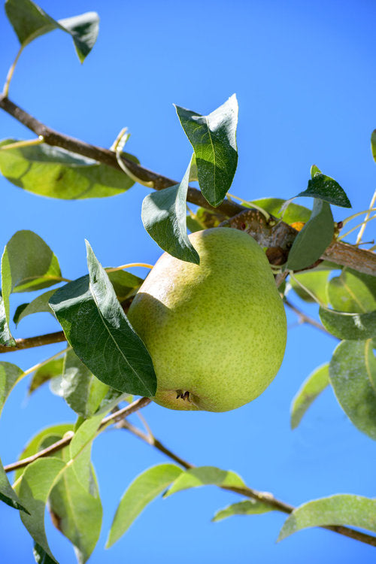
Operator: In three-dimensional space, how far apart are the green pear near x=212, y=323 and the green leaf near x=104, y=332?
Robot: 0.053 meters
Operator: Range to the green pear?
Robot: 0.416 meters
Operator: Tell me which of pixel x=262, y=312 and pixel x=205, y=221 sits nearer to the lens.
Robot: pixel x=262, y=312
Operator: Is the green leaf near x=104, y=332 less than 0.2 meters out from the lens? True or false?
Robot: false
